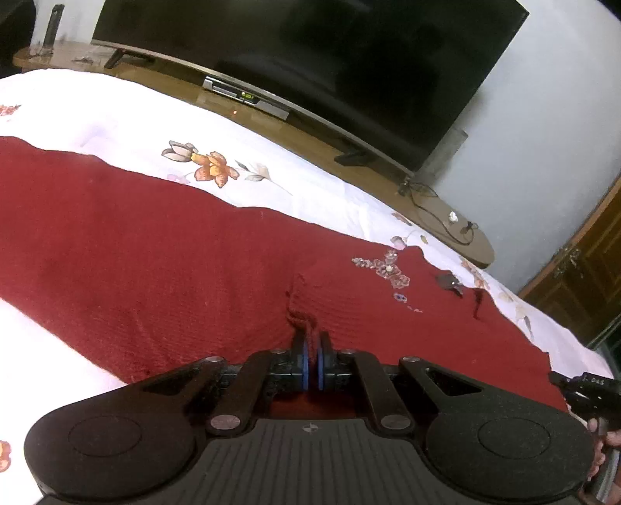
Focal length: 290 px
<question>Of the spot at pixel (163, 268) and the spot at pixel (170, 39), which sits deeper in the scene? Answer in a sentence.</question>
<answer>Comparing how far the spot at pixel (163, 268) and the spot at pixel (170, 39) are from the camera, the farther is the spot at pixel (170, 39).</answer>
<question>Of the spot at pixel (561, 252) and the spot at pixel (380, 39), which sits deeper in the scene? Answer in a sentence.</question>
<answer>Comparing how far the spot at pixel (561, 252) and the spot at pixel (380, 39) are from the camera, the farther is the spot at pixel (561, 252).</answer>
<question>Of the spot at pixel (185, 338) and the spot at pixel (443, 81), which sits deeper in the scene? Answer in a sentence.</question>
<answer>Comparing how far the spot at pixel (185, 338) and the spot at pixel (443, 81) are from the camera, the farther is the spot at pixel (443, 81).</answer>
